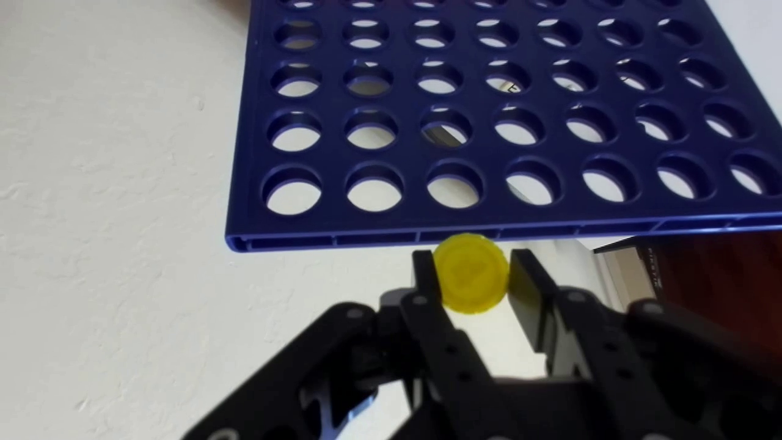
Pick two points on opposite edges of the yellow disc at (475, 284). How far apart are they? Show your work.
True span ≈ 2.9 cm
Edge pixels: (465, 233), (481, 313)
Apparent span = sqrt((481 - 465)^2 + (313 - 233)^2) = 82 px
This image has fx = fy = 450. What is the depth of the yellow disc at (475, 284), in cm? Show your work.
Depth = focal length * true span / apparent span = 450 * 2.9 / 82 = 15.9 cm
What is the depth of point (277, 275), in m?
0.318
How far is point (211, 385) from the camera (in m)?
0.255
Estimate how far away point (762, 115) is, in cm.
21.0
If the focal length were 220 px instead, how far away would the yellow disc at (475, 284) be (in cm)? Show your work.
Depth = focal length * true span / apparent span = 220 * 2.9 / 82 = 7.8 cm
